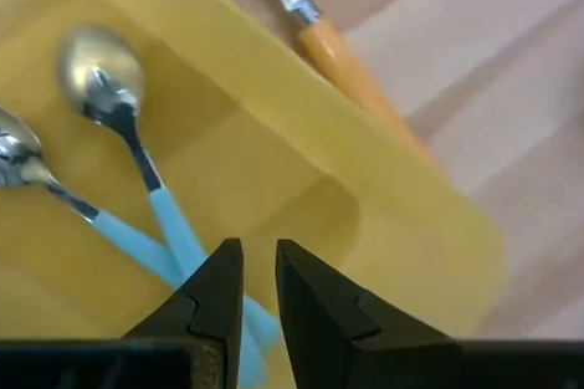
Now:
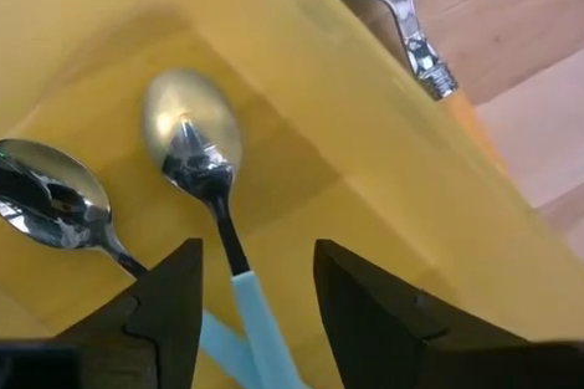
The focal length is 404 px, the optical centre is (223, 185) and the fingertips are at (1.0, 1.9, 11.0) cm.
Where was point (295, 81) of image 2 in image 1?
[185, 25]
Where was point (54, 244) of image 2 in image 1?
out of view
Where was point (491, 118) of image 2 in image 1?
[359, 42]
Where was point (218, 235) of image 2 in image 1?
[134, 159]
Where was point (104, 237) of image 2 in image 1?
[40, 176]
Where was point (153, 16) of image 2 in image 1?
out of view
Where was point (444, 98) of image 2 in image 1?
[310, 27]
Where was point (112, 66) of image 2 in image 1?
[28, 25]
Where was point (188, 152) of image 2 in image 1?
[103, 96]
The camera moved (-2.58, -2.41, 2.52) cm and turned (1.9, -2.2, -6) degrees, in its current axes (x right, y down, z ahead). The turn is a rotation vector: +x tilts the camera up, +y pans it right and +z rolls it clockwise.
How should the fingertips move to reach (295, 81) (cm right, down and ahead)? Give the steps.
In image 1: (185, 25)
Lens distortion: small
With the camera's turn undone = (185, 25) rotated by (-1.9, 2.2, 6) degrees = (217, 38)
Disparity in x = 217 − 295 = -78 px
Pixels from centre = 217 − 223 = -6 px
Depth = (focal length × move right − pixels from centre × move ahead) ÷ disparity = (404 × (-2.58) − (-6) × 2.52) ÷ (-78) = (-1042.32 − (-15.12)) ÷ (-78) = -1027.2 ÷ (-78) = 13.2 cm
Right of the camera = (x − centre x) × depth ÷ focal length = (295 − 223) × 13.2 ÷ 404 = 2.4 cm
Down from the camera = (y − centre y) × depth ÷ focal length = (81 − 185) × 13.2 ÷ 404 = -3.4 cm
Offset = (right, down, depth) − fingertips = (2.4, -3.4, 13.2) − (1.0, 1.9, 11.0) = (1.4, -5.3, 2.2) cm
Between the fingers? no
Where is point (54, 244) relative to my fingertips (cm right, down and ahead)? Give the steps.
In image 1: out of view, so can't triangulate
Estimated depth ≈ 12.3 cm
Right of the camera = (x − centre x) × depth ÷ focal length = (54 − 223) × 12.3 ÷ 404 = -5.1 cm
Down from the camera = (y − centre y) × depth ÷ focal length = (244 − 185) × 12.3 ÷ 404 = 1.8 cm
Offset = (right, down, depth) − fingertips = (-5.1, 1.8, 12.3) − (1.0, 1.9, 11.0) = (-6.1, -0.1, 1.3) cm
Between the fingers? no
